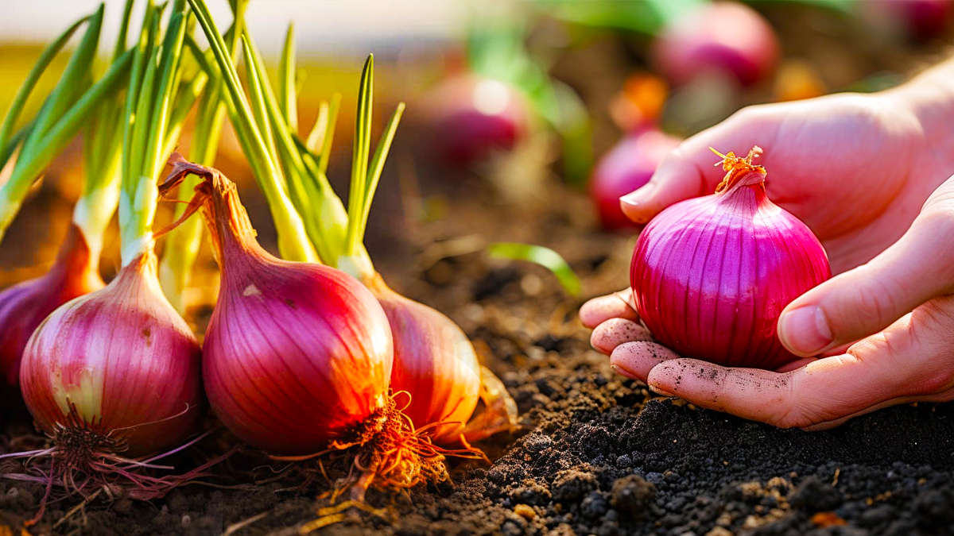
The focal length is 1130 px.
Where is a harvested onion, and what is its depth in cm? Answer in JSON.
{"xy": [300, 354], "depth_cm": 36.8}
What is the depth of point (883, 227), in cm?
49.8
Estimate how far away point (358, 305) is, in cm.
38.3
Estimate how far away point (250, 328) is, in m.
0.373
